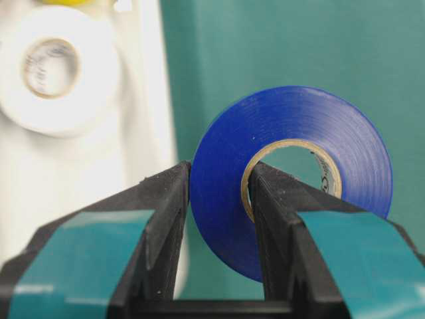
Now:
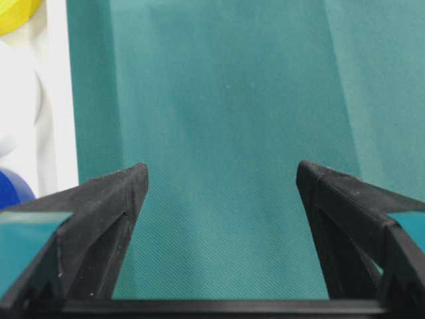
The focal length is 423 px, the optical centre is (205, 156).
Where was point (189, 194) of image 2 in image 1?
hidden
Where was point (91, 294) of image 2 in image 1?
on the gripper
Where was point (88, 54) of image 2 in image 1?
[173, 31]
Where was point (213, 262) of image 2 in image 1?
hidden
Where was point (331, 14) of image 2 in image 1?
out of view
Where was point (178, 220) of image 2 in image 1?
hidden
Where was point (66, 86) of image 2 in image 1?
[161, 67]
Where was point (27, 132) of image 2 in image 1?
[112, 110]
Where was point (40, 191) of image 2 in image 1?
[125, 170]
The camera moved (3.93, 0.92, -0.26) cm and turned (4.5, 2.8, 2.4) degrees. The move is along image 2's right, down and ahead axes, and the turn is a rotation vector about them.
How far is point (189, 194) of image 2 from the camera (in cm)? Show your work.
In image 1: hidden, so can't triangulate
Depth by eye ≈ 24.6 cm
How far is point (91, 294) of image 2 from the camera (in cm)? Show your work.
In image 1: it moves with the camera, so can't triangulate
Depth by eye ≈ 12.3 cm
